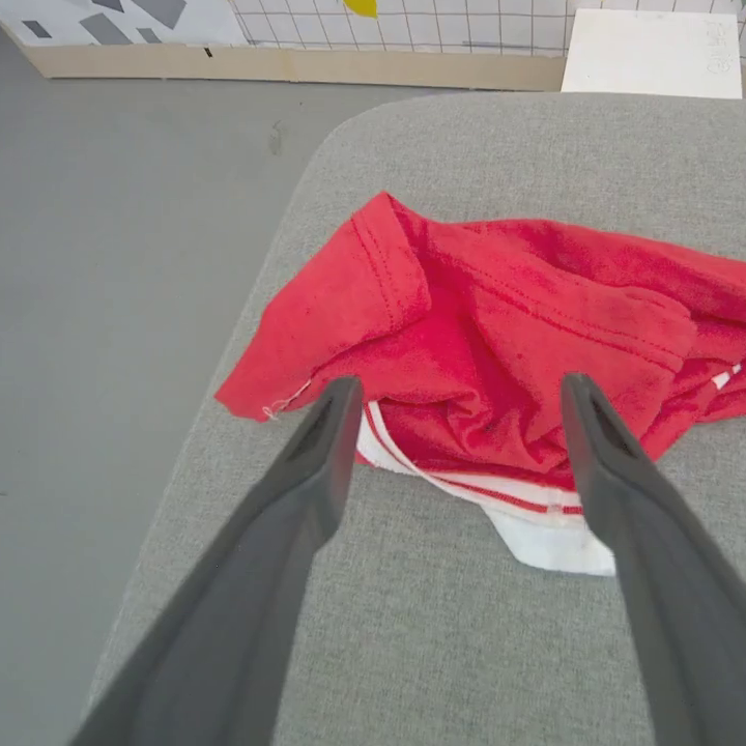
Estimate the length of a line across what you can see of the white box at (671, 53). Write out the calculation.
Actual span ≈ 21.6 cm
Edges: (569, 50), (739, 56)
Span in the image = sqrt((739 - 569)^2 + (56 - 50)^2) = 170 px
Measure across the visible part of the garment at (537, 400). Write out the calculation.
Actual span ≈ 13.1 cm
Edges: (507, 546), (574, 226)
Span in the image = sqrt((574 - 507)^2 + (546 - 226)^2) = 327 px
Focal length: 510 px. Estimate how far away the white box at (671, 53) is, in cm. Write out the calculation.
Depth = focal length * actual span / span in the image = 510 * 21.6 / 170 = 64.8 cm
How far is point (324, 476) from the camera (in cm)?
8.2
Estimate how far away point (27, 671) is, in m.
0.58
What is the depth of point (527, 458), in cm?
17.9
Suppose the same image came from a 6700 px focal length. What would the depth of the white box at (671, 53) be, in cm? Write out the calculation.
Depth = focal length * actual span / span in the image = 6700 * 21.6 / 170 = 851.3 cm
